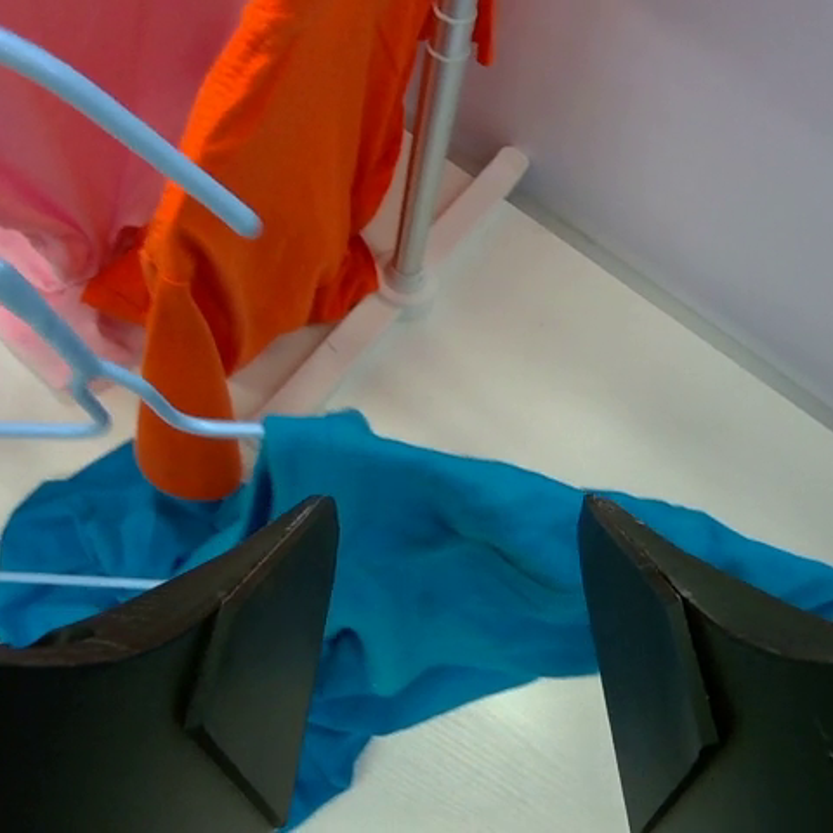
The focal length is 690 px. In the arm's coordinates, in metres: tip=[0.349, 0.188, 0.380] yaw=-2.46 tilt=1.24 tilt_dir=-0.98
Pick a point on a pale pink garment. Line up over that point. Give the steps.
Pale pink garment: at (13, 172)
Where the gripper would land: (342, 630)
Error right in the image ≈ -0.211 m
Error up in the image ≈ 0.234 m
Image right, in the arm's axes = (cos(yaw), sin(yaw)) = (cos(-2.46), sin(-2.46)) = (-0.777, -0.630)
Image up, in the arm's axes = (-sin(yaw), cos(yaw)) = (0.630, -0.777)
Move = error right × image right + error up × image up = -0.211 × (-0.777, -0.630) + 0.234 × (0.630, -0.777) = (0.311, -0.049) m
Goal = tip + move = (0.349, 0.188) + (0.311, -0.049) = (0.660, 0.139) m
Distance to move = √(0.311² + (-0.049)²) = 0.315 m
Lined up before moving (within 0.02 m)? 0.315 ≥ 0.02, so no
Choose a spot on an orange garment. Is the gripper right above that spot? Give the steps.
Orange garment: at (297, 113)
Where the gripper would land: (342, 630)
Error right in the image ≈ -0.049 m
Error up in the image ≈ 0.193 m
Image right, in the arm's axes = (cos(yaw), sin(yaw)) = (cos(-2.46), sin(-2.46)) = (-0.777, -0.630)
Image up, in the arm's axes = (-sin(yaw), cos(yaw)) = (0.630, -0.777)
Move = error right × image right + error up × image up = -0.049 × (-0.777, -0.630) + 0.193 × (0.630, -0.777) = (0.160, -0.119) m
Goal = tip + move = (0.349, 0.188) + (0.160, -0.119) = (0.509, 0.069) m
Distance to move = √(0.160² + (-0.119)²) = 0.199 m
Lined up (within 0.02 m)? 0.199 ≥ 0.02, so no
